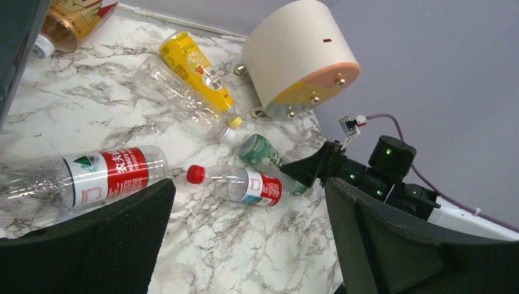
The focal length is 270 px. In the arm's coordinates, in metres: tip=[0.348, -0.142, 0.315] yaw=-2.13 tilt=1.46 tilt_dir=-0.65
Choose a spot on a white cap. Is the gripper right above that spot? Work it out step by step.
White cap: at (44, 49)
Going straight down, the gripper lands at: (100, 257)
Error right in the picture ≈ -0.151 m
Error up in the picture ≈ 0.239 m
Picture right, in the arm's axes = (cos(yaw), sin(yaw)) = (cos(-2.13), sin(-2.13)) = (-0.531, -0.848)
Picture up, in the arm's axes = (-sin(yaw), cos(yaw)) = (0.848, -0.531)
Move = error right · picture right + error up · picture up = -0.151 · (-0.531, -0.848) + 0.239 · (0.848, -0.531) = (0.283, 0.001) m
Target = tip + move = (0.348, -0.142) + (0.283, 0.001) = (0.631, -0.141) m
Distance to move = √(0.283² + 0.001²) = 0.283 m
Lined up (within 0.02 m)? 0.283 ≥ 0.02, so no
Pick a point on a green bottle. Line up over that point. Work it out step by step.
Green bottle: at (258, 153)
Going straight down, the gripper lands at: (100, 257)
Error right in the picture ≈ 0.232 m
Error up in the picture ≈ 0.230 m
Picture right, in the arm's axes = (cos(yaw), sin(yaw)) = (cos(-2.13), sin(-2.13)) = (-0.531, -0.848)
Picture up, in the arm's axes = (-sin(yaw), cos(yaw)) = (0.848, -0.531)
Move = error right · picture right + error up · picture up = 0.232 · (-0.531, -0.848) + 0.230 · (0.848, -0.531) = (0.072, -0.319) m
Target = tip + move = (0.348, -0.142) + (0.072, -0.319) = (0.420, -0.461) m
Distance to move = √(0.072² + (-0.319)²) = 0.327 m
Already lined up (within 0.02 m)? 0.327 ≥ 0.02, so no
